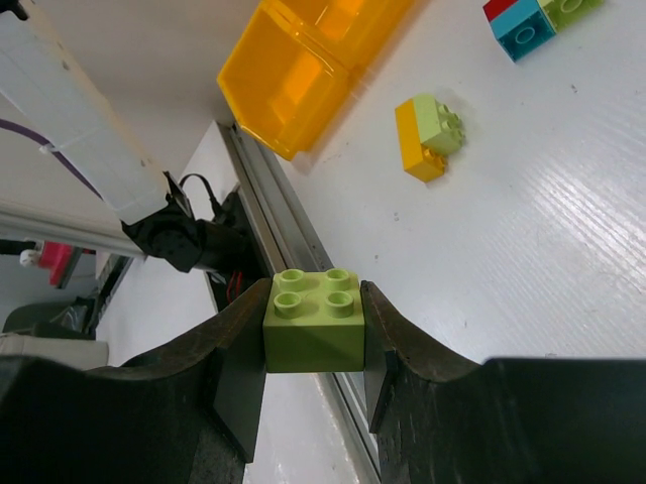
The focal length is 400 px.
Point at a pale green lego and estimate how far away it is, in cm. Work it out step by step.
Position in the image: (438, 125)
Edges: (435, 98), (445, 155)
Apparent span = √((445 - 435)² + (155 - 98)²) = 58 px
True span ≈ 4.5 cm
Depth = focal length · true span / apparent span = 400 · 4.5 / 58 = 31.0 cm
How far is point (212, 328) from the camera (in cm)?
9.6
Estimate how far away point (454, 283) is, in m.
0.297
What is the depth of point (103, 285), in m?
1.003
